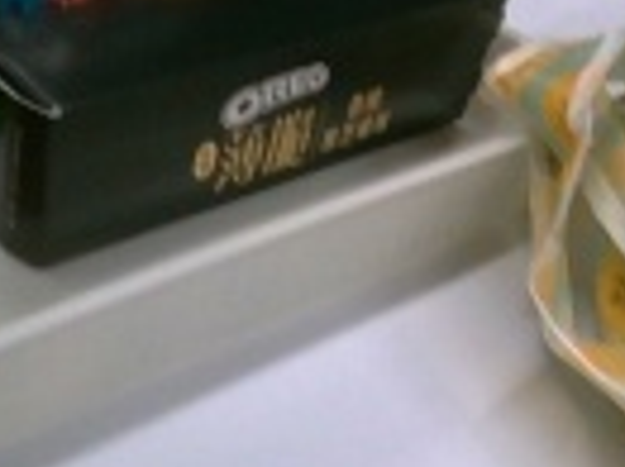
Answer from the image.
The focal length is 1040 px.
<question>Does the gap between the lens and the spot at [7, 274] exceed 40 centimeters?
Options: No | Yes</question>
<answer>No</answer>
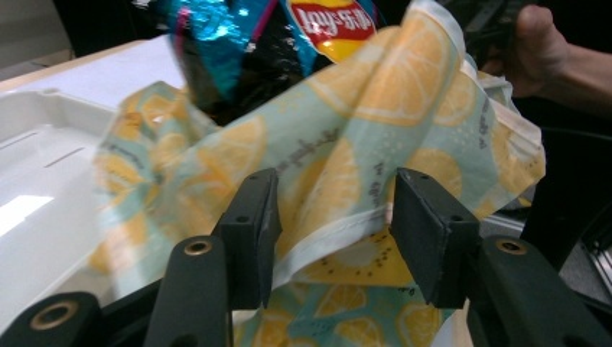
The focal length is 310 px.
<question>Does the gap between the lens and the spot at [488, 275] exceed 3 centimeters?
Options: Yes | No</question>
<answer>Yes</answer>
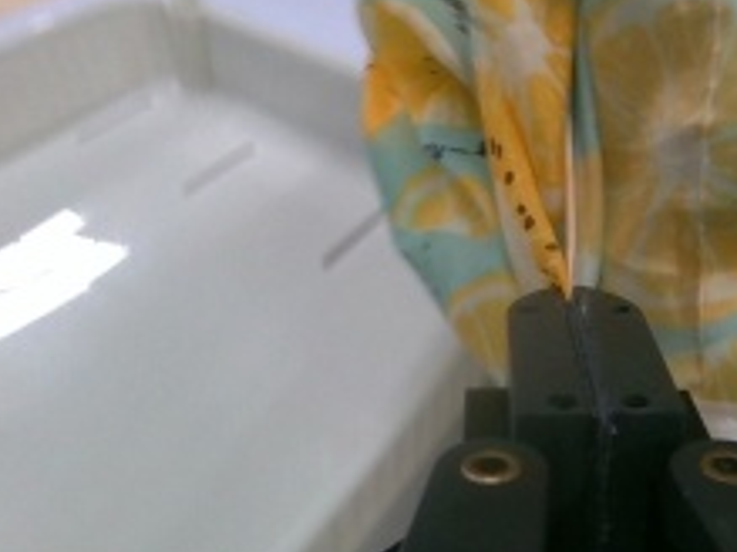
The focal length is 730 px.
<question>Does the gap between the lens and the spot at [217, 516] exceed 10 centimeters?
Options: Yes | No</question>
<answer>Yes</answer>
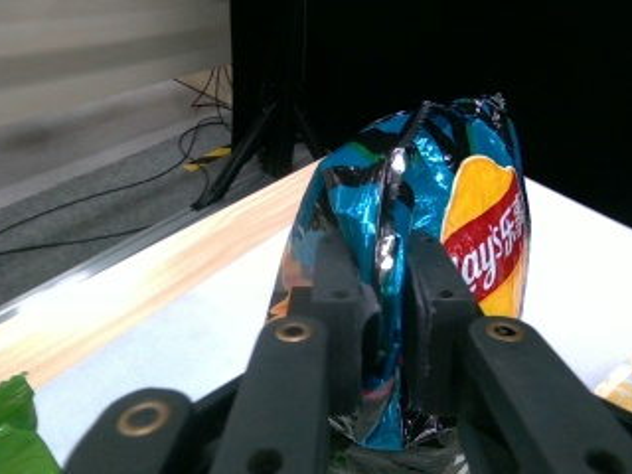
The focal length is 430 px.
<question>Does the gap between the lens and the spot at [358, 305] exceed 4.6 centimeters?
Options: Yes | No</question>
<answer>Yes</answer>
